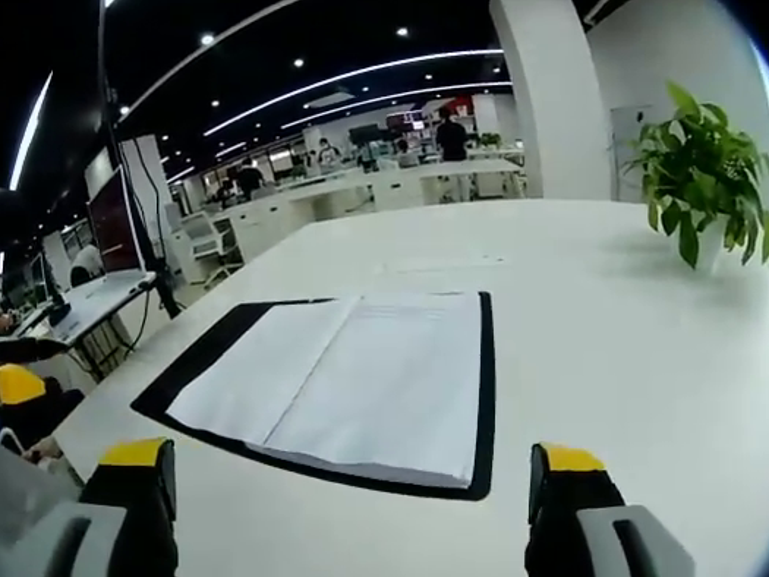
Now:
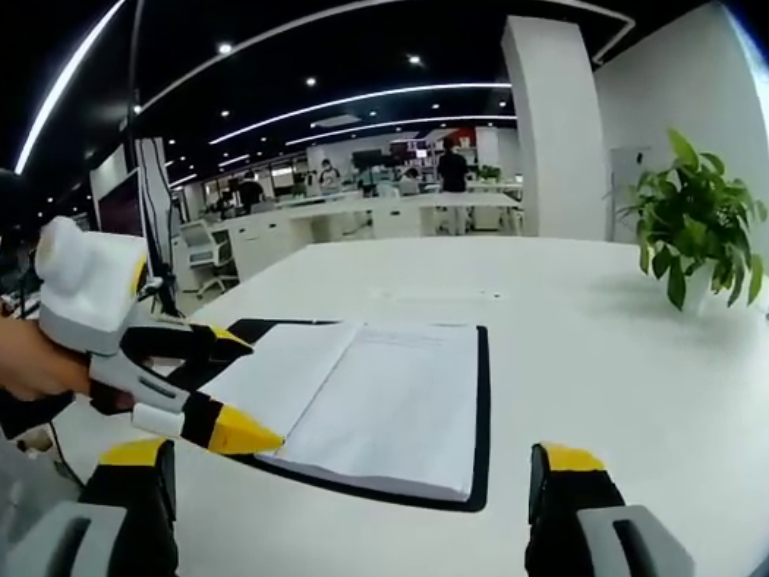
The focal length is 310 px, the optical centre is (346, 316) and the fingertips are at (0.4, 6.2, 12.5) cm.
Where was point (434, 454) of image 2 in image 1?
[431, 436]
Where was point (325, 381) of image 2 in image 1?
[319, 362]
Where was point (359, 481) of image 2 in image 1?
[353, 469]
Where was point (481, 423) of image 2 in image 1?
[484, 398]
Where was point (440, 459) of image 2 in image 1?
[437, 442]
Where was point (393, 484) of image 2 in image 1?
[387, 471]
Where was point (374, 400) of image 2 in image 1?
[369, 379]
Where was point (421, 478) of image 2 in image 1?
[416, 465]
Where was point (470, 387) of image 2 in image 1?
[472, 357]
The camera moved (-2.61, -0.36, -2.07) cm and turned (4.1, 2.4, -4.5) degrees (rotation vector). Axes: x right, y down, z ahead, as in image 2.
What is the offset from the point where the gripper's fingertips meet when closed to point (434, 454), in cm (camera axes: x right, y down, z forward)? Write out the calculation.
Match in image 1: (431, 436)
Lens distortion: too large to triangulate
Depth ~ 24.5 cm
Right of the camera ~ 7.7 cm
Down from the camera ~ 12.2 cm
From the fingertips = (right, down, depth) - fingertips = (7.7, 12.2, 24.5) - (0.4, 6.2, 12.5) = (7.3, 6.0, 12.0) cm
Between the fingers? no
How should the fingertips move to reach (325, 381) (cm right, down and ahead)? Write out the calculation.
Match in image 1: (319, 362)
Lens distortion: small
With the camera's turn undone = (319, 362) rotated by (-4.1, -2.4, 4.5) degrees = (301, 382)
Parallax in x = 301 - 325 = -24 px
Pixels from centre = 301 - 346 = -45 px
Depth = (focal length * move right - pixels from centre * move ahead) / parallax = (310 * (-2.61) - (-45) * (-2.07)) / (-24) = (-809.1 - 93.15) / (-24) = -902.25 / (-24) = 37.6 cm
Right of the camera ~ -2.5 cm
Down from the camera ~ 8.1 cm
From the fingertips = (right, down, depth) - fingertips = (-2.5, 8.1, 37.6) - (0.4, 6.2, 12.5) = (-2.9, 1.9, 25.1) cm
Between the fingers? no
